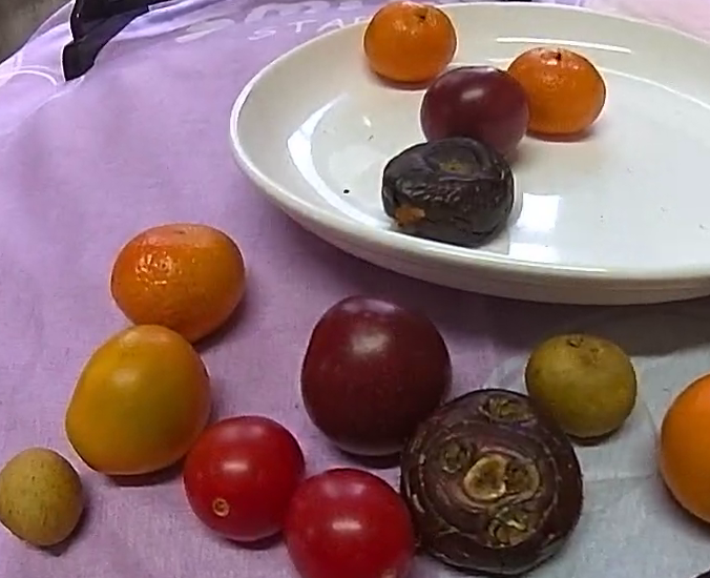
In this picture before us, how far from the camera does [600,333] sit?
186 mm

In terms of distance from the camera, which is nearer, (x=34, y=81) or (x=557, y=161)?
(x=557, y=161)

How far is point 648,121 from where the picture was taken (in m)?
0.279

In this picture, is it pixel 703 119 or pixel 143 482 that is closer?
pixel 143 482

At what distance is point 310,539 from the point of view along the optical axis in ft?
0.412

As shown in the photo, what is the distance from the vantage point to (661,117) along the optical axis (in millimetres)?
282

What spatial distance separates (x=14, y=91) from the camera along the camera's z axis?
444 millimetres

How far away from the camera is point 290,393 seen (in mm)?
185

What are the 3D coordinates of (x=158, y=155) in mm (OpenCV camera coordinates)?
(-99, -70, 309)

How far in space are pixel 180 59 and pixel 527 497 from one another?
377 mm

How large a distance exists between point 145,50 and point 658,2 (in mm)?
383

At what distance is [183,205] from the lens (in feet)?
0.883

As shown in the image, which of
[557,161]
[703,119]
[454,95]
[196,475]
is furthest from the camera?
[703,119]

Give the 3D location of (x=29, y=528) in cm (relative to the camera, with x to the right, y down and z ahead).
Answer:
(-8.8, 5.4, 14.6)

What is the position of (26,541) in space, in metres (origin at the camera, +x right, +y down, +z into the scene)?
(-0.092, 0.059, 0.149)

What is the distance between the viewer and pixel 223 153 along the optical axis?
300 mm

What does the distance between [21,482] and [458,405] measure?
0.375 ft

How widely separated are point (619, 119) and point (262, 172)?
172mm

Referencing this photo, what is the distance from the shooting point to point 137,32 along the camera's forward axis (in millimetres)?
523

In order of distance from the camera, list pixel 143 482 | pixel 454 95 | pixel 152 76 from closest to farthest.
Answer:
pixel 143 482
pixel 454 95
pixel 152 76

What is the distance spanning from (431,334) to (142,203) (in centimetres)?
17.3

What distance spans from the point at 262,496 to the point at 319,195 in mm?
133

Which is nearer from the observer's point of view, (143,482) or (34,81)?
(143,482)
